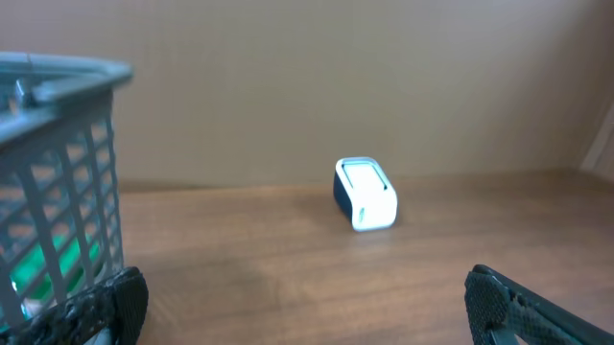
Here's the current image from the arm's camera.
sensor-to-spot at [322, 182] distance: 716 mm
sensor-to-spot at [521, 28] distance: 664 mm
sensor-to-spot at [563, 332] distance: 62 mm
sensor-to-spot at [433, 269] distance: 474 mm
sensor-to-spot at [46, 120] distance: 166 mm
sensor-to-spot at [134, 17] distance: 494 mm
